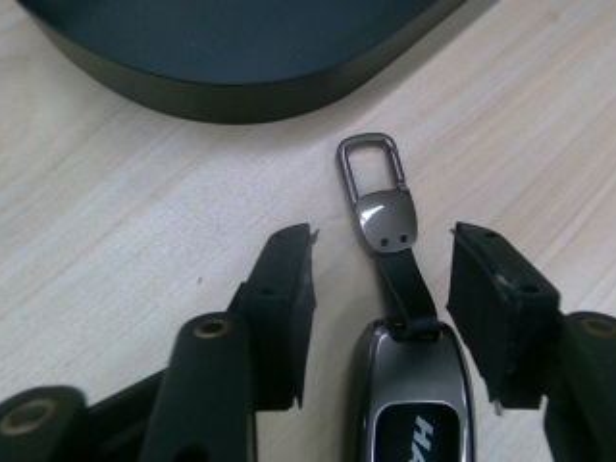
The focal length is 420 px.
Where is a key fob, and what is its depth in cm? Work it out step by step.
Pixel: (409, 424)
Edges: (351, 390), (470, 390)
Size in the image = 470 - 351 = 119 px
Real size: about 3.6 cm
Depth = focal length * real size / size in the image = 420 * 3.6 / 119 = 12.7 cm
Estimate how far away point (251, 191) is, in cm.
14.2
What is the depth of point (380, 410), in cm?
12.0
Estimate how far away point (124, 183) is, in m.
0.14
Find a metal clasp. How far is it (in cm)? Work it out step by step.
Pixel: (384, 206)
Edges: (362, 136), (396, 250)
Size in the image = sqrt((396 - 362)^2 + (250 - 136)^2) = 119 px
Real size: about 4.3 cm
Depth = focal length * real size / size in the image = 420 * 4.3 / 119 = 15.2 cm
